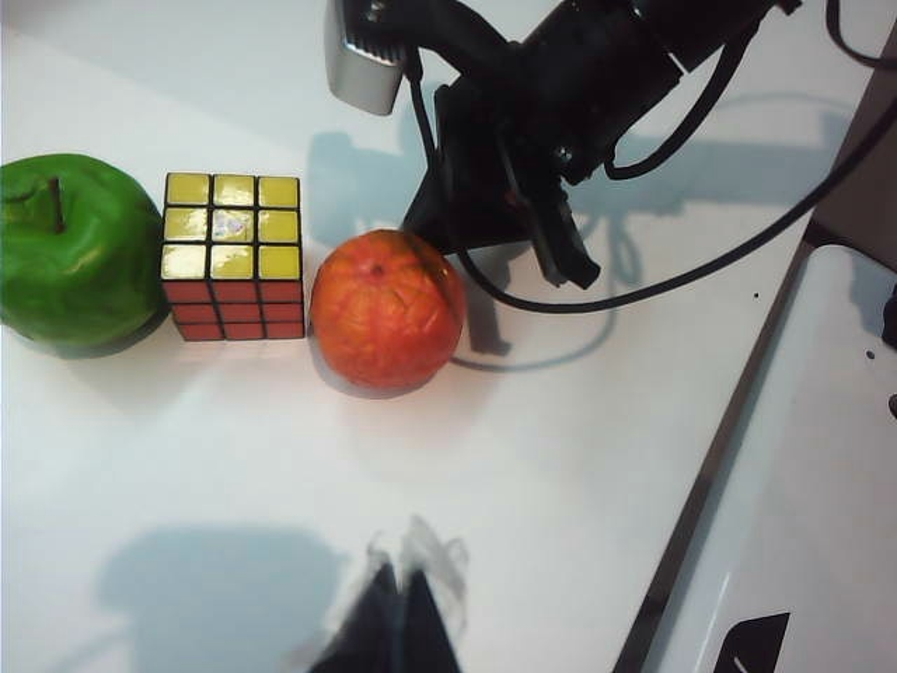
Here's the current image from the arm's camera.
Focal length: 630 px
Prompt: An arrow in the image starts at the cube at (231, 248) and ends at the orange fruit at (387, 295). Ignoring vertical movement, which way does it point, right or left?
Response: right

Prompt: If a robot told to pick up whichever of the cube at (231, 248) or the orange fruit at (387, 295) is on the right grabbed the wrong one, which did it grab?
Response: the cube

